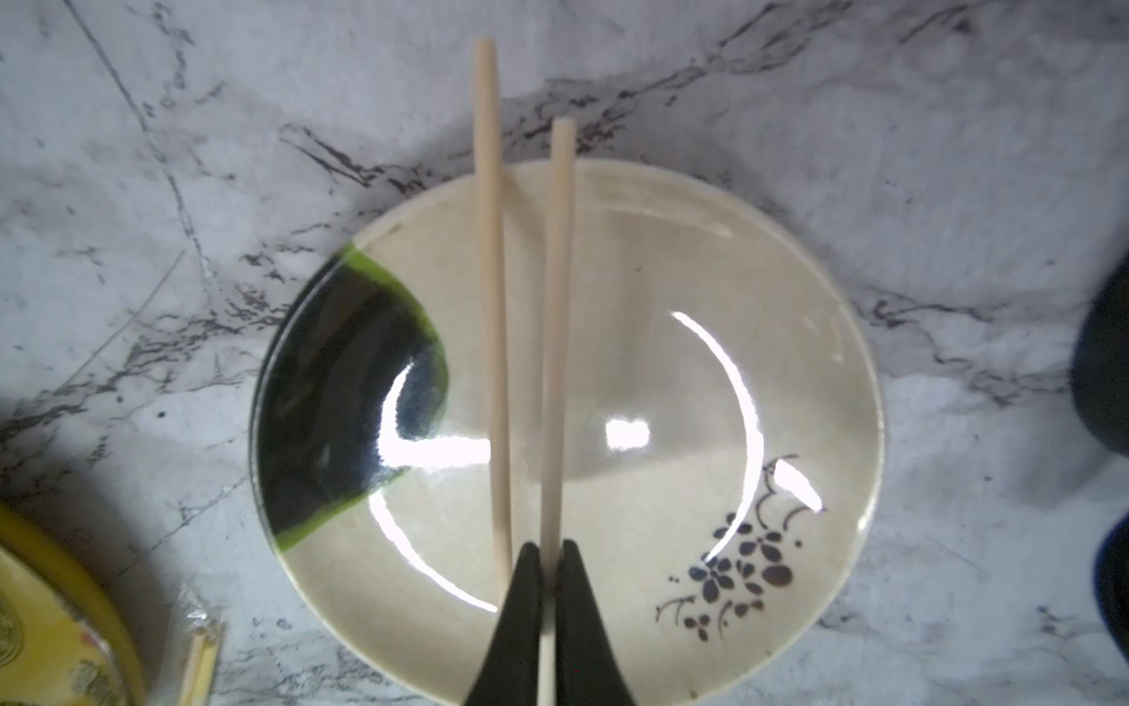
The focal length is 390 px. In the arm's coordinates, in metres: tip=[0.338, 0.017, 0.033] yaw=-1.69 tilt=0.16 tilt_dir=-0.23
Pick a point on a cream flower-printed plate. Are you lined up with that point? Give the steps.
Cream flower-printed plate: at (673, 243)
Where the gripper would land: (551, 513)
Error right in the image ≈ 0.026 m
Error up in the image ≈ 0.071 m
Image right, in the arm's axes = (cos(yaw), sin(yaw)) = (cos(-1.69), sin(-1.69)) = (-0.119, -0.993)
Image up, in the arm's axes = (-sin(yaw), cos(yaw)) = (0.993, -0.119)
Move = error right × image right + error up × image up = 0.026 × (-0.119, -0.993) + 0.071 × (0.993, -0.119) = (0.067, -0.034) m
Target = tip + move = (0.338, 0.017) + (0.067, -0.034) = (0.405, -0.017) m
Distance to move = √(0.067² + (-0.034)²) = 0.075 m
Lined up (within 0.02 m)? 0.075 ≥ 0.02, so no
